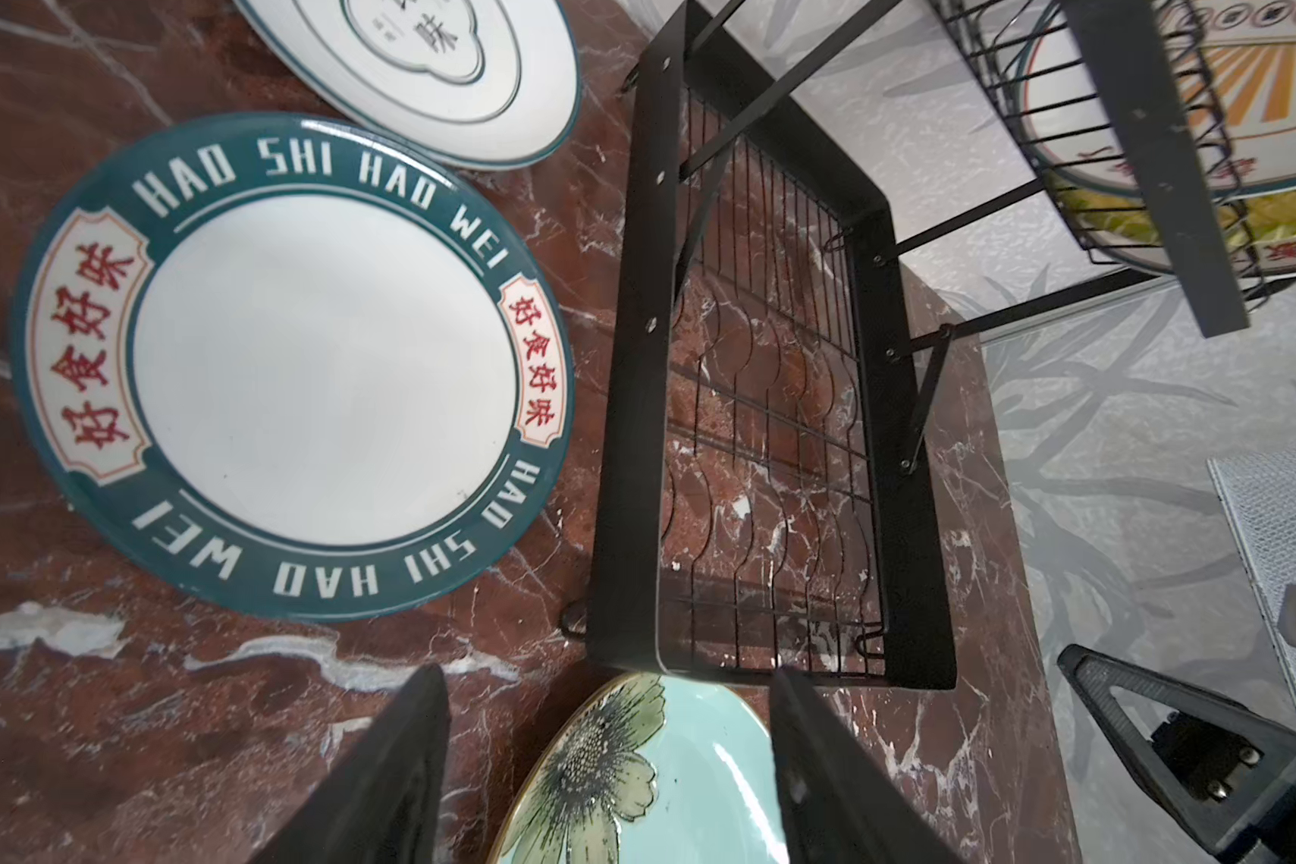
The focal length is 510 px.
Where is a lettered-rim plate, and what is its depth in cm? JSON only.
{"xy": [315, 373], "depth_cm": 21.4}
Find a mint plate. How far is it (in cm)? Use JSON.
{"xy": [647, 772], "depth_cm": 25.9}
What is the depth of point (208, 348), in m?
0.192
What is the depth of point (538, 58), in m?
0.334
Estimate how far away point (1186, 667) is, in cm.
58.1
